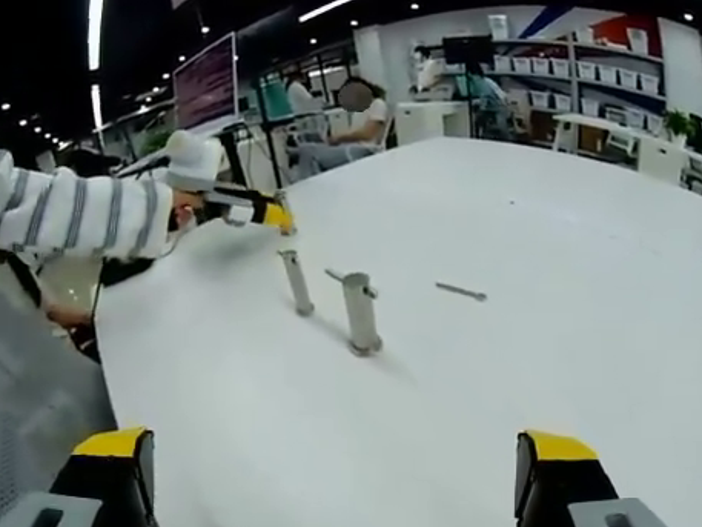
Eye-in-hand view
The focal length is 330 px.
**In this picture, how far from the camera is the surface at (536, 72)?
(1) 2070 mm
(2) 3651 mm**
2

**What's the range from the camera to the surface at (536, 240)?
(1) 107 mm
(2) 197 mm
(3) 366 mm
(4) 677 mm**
3

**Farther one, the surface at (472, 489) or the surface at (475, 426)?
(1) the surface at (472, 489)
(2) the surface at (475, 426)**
2

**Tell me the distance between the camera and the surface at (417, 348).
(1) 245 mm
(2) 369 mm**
1

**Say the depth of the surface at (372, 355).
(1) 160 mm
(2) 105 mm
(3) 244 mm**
3

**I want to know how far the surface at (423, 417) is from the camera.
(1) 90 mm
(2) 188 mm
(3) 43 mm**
2

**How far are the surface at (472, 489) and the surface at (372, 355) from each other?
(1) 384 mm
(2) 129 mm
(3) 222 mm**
2

